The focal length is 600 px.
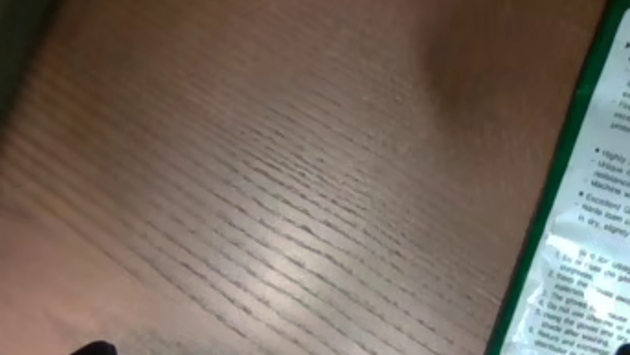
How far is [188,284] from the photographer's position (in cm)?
24.3

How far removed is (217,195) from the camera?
0.764 feet

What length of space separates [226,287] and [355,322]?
0.052 meters

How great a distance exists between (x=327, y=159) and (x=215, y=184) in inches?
1.78

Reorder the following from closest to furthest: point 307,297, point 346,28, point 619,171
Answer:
point 619,171 < point 346,28 < point 307,297

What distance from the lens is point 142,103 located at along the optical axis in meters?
0.234

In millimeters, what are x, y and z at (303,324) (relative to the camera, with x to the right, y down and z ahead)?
(-4, 57, 234)

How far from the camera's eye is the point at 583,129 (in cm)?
19.1

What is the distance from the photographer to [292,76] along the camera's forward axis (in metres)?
0.218

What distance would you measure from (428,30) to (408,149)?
0.139 ft

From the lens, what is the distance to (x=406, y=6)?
204 mm

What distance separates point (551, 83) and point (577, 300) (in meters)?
0.074

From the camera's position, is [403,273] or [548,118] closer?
[548,118]

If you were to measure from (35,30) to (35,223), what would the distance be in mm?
78

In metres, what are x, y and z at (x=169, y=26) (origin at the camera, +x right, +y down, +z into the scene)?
(-0.054, -0.056, 0.226)

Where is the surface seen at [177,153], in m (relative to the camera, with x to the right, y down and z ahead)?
(-0.052, -0.009, 0.234)

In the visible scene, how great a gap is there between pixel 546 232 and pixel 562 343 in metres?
0.039

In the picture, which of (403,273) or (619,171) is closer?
(619,171)

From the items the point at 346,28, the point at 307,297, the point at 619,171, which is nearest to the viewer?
the point at 619,171

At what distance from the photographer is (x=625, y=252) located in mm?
189

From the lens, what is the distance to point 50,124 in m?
0.244

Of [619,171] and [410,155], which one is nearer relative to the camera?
[619,171]

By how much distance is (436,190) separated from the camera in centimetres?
21.3
